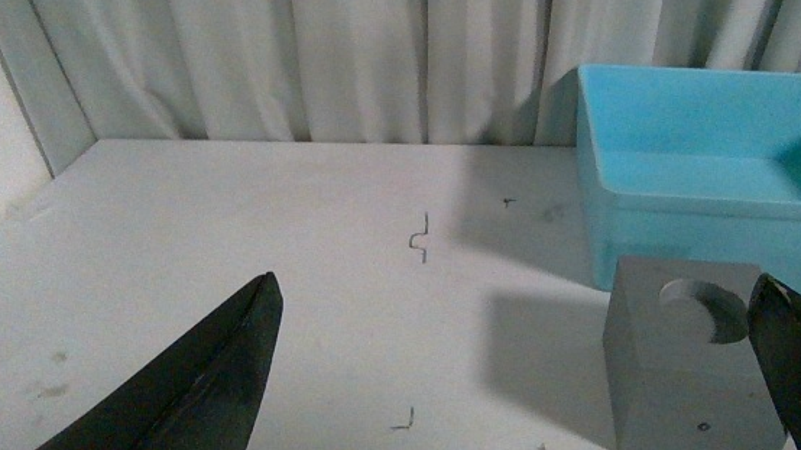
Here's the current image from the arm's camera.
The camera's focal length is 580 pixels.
How should the jaws travel relative to themselves to get to the round-recess cube located at [693, 381] in m? right: 0.120 metres; down: 0.184 metres; forward: 0.127 metres
